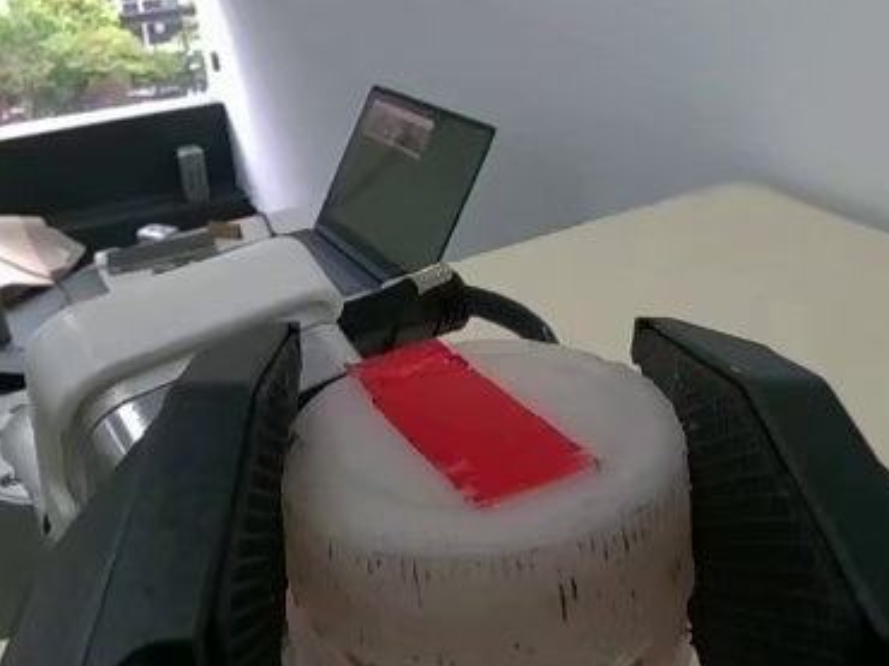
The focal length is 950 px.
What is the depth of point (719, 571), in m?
0.080
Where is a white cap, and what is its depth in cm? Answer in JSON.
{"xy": [505, 635], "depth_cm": 7.4}
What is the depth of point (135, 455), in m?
0.075
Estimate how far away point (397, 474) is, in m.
0.082
